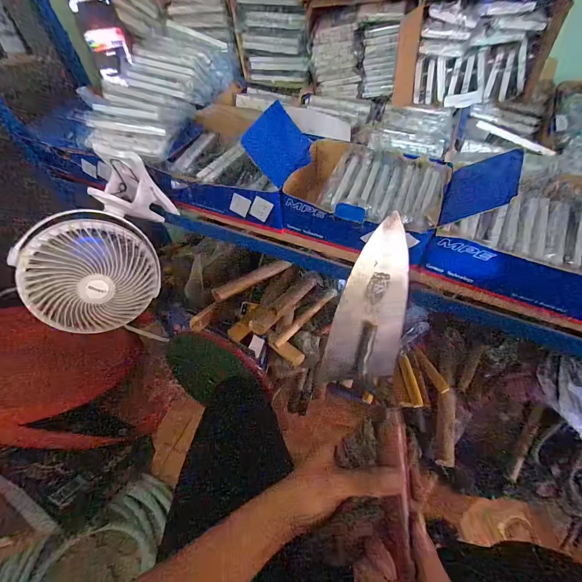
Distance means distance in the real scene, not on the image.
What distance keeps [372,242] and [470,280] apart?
22.0cm

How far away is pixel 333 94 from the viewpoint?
0.59m

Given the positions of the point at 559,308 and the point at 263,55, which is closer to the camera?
the point at 559,308

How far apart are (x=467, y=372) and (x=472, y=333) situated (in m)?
0.11

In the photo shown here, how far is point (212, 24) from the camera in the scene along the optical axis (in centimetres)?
60.8

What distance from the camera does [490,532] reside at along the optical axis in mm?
835

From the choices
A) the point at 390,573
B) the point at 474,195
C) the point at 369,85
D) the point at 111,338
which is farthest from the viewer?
the point at 111,338

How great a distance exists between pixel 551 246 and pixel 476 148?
199mm

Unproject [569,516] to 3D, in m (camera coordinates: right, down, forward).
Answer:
(0.654, 0.530, 0.739)

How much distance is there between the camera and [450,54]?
503 mm

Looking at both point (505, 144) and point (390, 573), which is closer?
point (390, 573)

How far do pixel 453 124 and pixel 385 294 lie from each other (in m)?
0.41

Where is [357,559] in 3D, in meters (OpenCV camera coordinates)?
(0.056, 0.225, 0.264)

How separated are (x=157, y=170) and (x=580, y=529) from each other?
1.18 metres

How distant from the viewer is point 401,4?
1.546 ft

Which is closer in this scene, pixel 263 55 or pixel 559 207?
pixel 559 207

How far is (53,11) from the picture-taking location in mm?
672

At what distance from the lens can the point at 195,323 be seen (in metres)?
0.80

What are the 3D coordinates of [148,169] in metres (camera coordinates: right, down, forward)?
(-0.221, -0.188, 0.487)

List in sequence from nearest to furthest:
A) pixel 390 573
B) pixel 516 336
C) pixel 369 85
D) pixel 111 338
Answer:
pixel 390 573 → pixel 369 85 → pixel 516 336 → pixel 111 338

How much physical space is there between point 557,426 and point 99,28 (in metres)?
1.33

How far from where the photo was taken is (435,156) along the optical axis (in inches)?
19.95

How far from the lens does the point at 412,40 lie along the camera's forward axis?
1.639 ft
